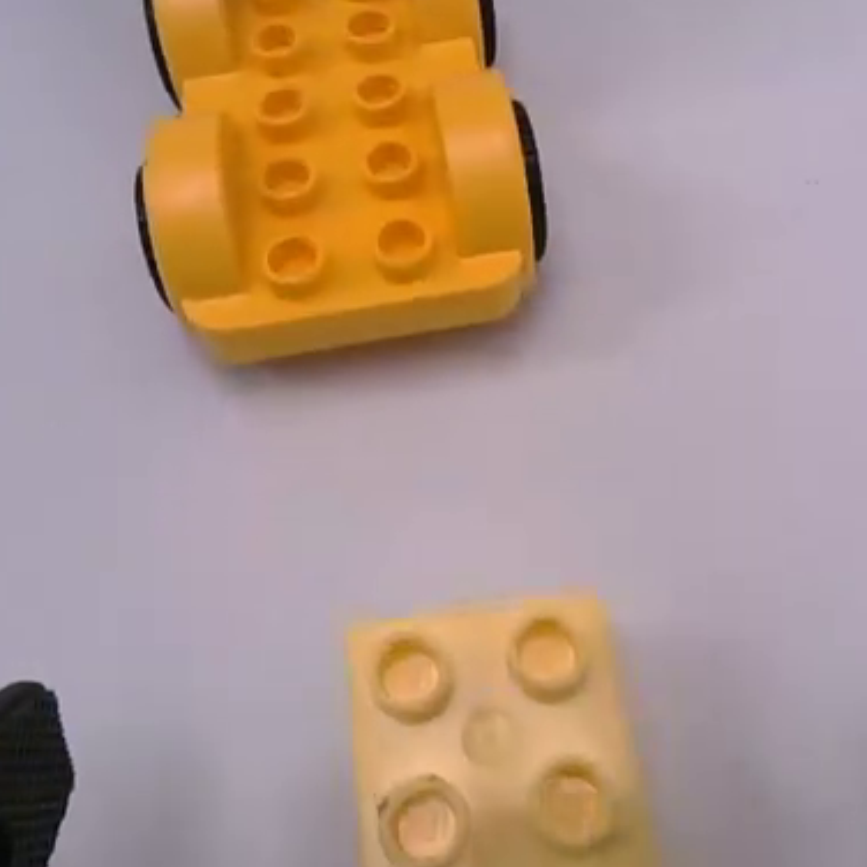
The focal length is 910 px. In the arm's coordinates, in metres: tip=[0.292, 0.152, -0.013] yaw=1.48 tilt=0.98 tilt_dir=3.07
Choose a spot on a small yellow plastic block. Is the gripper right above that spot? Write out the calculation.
Small yellow plastic block: at (503, 812)
Spot straight below the gripper: (497, 739)
Error right in the image ≈ 0.001 m
Error up in the image ≈ -0.008 m
Image right, in the arm's axes = (cos(yaw), sin(yaw)) = (cos(1.48), sin(1.48)) = (0.091, 0.996)
Image up, in the arm's axes = (-sin(yaw), cos(yaw)) = (-0.996, 0.091)
Move = error right × image right + error up × image up = 0.001 × (0.091, 0.996) + (-0.008) × (-0.996, 0.091) = (0.008, 0.000) m
New position = tip + move = (0.292, 0.152) + (0.008, 0.000) = (0.300, 0.152) m
Distance to move = √(0.008² + 0.000²) = 0.008 m
Lined up (within 0.02 m)? 0.008 < 0.02, so yes
